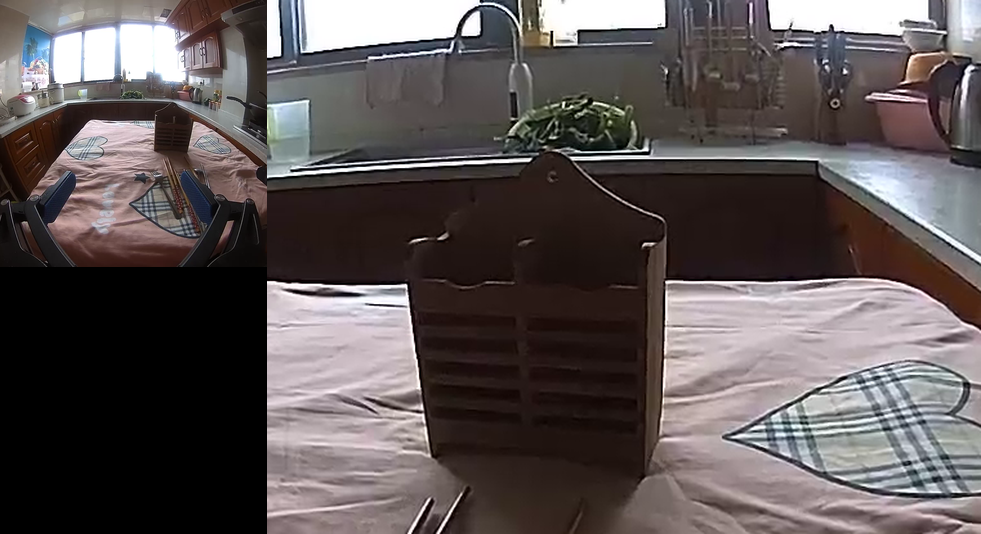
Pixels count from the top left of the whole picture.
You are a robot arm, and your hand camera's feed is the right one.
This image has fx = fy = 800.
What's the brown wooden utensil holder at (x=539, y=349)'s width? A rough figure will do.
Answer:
153 mm
